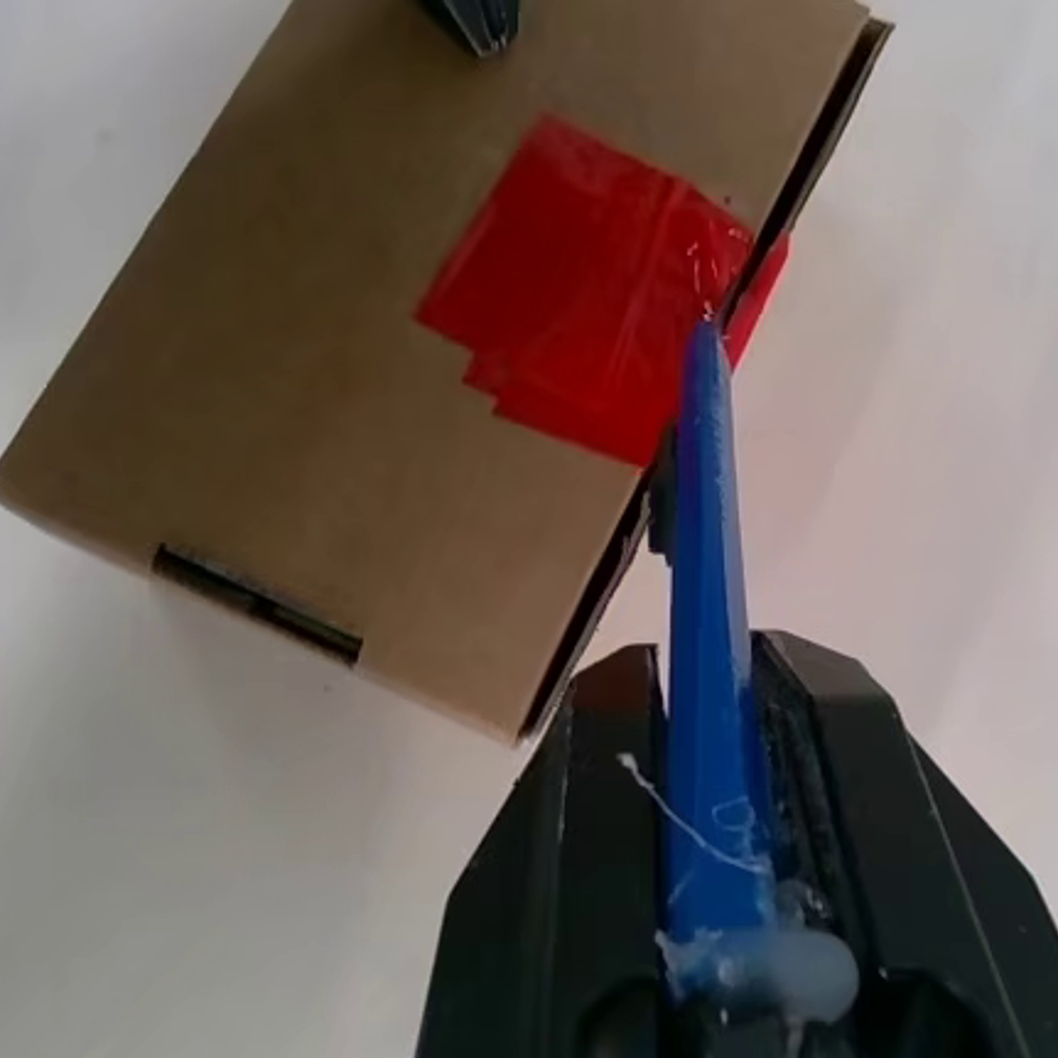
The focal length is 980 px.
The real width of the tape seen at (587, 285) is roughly 3.6 cm.
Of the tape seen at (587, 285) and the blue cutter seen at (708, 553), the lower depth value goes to the blue cutter.
